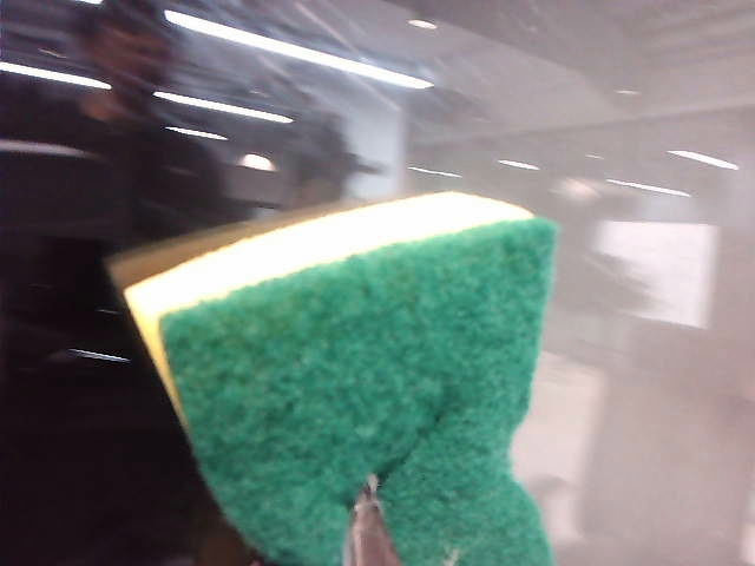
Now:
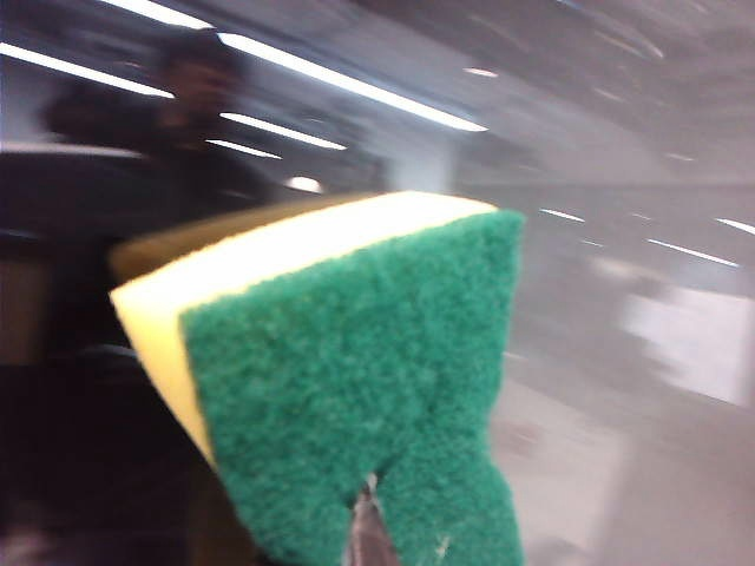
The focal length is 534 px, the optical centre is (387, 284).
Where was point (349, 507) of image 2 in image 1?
moved
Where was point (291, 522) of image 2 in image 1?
moved
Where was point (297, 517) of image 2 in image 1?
moved
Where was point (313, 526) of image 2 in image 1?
moved
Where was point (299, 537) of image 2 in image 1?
moved
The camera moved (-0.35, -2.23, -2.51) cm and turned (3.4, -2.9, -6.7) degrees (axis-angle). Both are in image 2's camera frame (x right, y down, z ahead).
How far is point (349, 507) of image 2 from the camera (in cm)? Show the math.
Same point in image 1: it moved, so can't triangulate
Depth by eye ≈ 8.3 cm
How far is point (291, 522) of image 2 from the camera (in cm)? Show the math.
Same point in image 1: it moved, so can't triangulate
Depth by eye ≈ 7.7 cm
